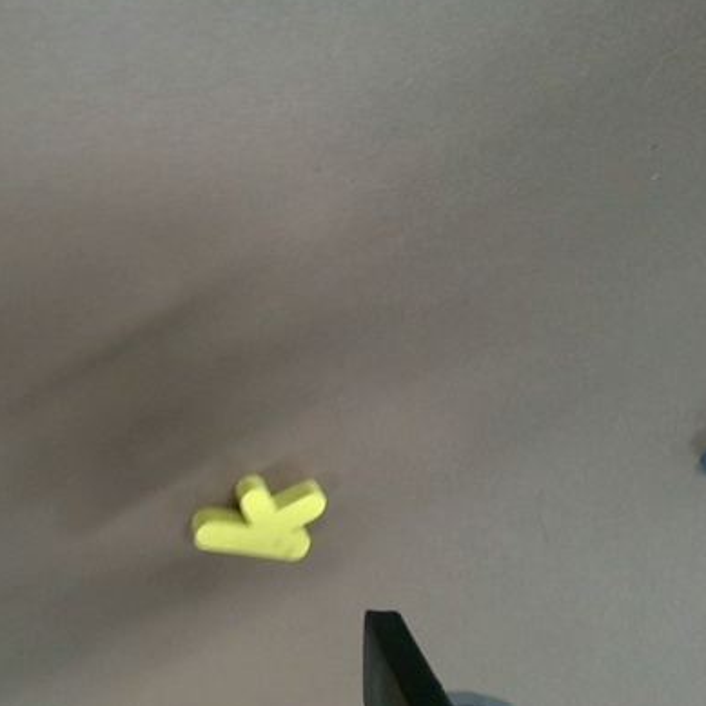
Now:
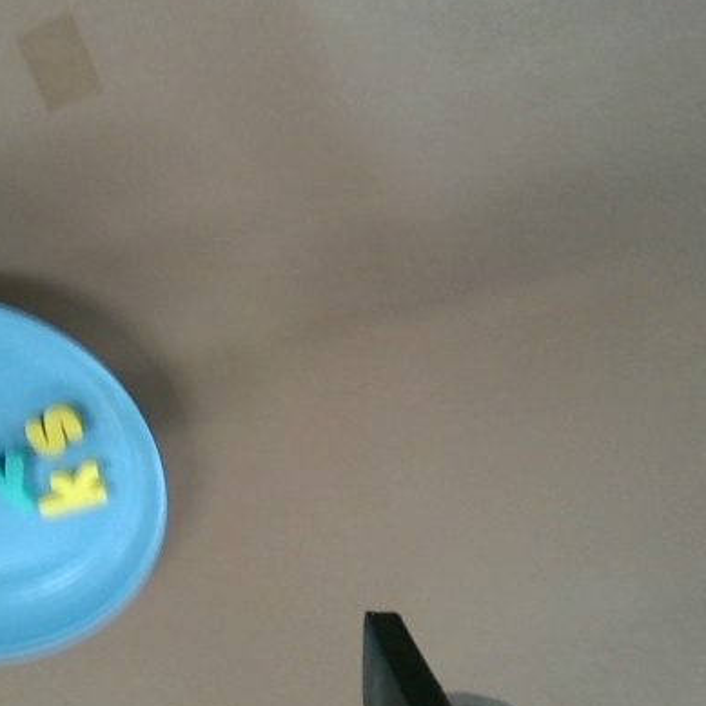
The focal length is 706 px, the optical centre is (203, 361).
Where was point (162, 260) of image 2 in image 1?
out of view
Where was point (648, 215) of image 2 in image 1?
[234, 106]
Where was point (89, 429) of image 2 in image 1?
out of view
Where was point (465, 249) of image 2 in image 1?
out of view
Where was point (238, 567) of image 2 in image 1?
out of view
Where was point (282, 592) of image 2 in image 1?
out of view
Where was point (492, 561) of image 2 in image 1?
out of view
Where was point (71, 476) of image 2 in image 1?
out of view
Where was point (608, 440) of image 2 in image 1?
[337, 503]
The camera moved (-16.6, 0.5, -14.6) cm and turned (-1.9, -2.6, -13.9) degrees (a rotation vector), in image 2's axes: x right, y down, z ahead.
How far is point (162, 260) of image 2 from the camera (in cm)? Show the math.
Match in image 1: out of view, so can't triangulate
Depth ~ 30.5 cm
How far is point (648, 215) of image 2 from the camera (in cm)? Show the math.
Match in image 1: (234, 106)
Lens distortion: small
With the camera's turn undone = (234, 106) rotated by (1.9, 2.6, 13.9) degrees = (331, 97)
Disparity in x = 331 - 648 = -317 px
Pixels from centre = 331 - 203 = 128 px
Depth = (focal length * move right - pixels from centre * move ahead) / disparity = (706 * (-16.6) - 128 * (-14.6)) / (-317) = (-11719.6 - (-1868.8)) / (-317) = -9850.8 / (-317) = 31.1 cm
